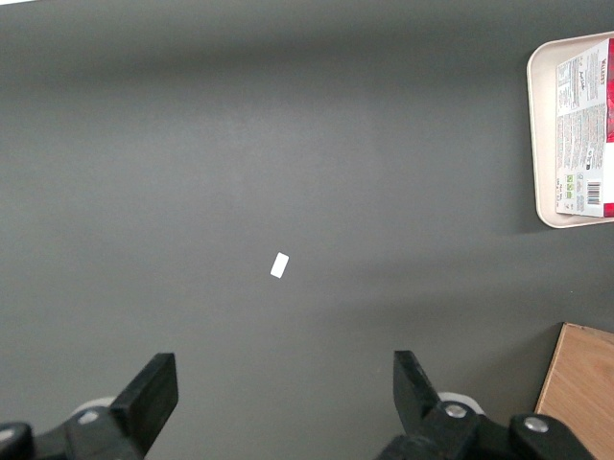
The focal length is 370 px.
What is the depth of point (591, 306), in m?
0.57
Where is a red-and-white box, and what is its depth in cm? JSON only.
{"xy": [585, 79], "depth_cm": 46.4}
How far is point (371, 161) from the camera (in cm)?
55.3
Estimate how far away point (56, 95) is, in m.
0.56
